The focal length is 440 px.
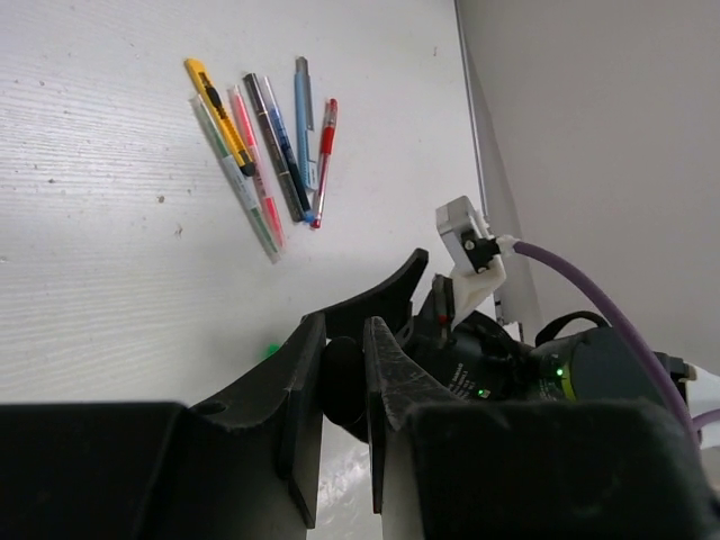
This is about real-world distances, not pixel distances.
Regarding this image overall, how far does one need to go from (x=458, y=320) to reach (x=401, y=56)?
46.2 centimetres

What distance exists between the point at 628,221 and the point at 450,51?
1.330ft

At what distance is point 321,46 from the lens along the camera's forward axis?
48.1 centimetres

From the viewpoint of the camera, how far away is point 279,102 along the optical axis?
1.401 feet

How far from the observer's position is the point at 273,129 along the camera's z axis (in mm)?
411

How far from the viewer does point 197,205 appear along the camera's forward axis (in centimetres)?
35.2

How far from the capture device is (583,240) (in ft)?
2.484

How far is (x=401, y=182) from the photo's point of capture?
57.6 cm

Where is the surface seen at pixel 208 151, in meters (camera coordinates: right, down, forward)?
(-0.128, -0.104, 0.363)

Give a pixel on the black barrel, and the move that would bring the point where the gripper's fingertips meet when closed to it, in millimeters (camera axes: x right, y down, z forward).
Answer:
(342, 388), offset (0, 15, -26)

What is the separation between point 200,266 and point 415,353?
189mm

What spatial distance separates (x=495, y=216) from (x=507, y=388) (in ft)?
1.929

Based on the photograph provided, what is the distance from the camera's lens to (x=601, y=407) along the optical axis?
3.4 cm

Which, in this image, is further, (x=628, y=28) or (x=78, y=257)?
(x=628, y=28)

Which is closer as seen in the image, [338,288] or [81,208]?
[81,208]

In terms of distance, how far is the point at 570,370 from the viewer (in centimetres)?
23.9

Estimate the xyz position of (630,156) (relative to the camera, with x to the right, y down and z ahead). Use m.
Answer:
(0.432, -0.193, 0.704)

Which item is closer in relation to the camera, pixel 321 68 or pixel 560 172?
pixel 321 68
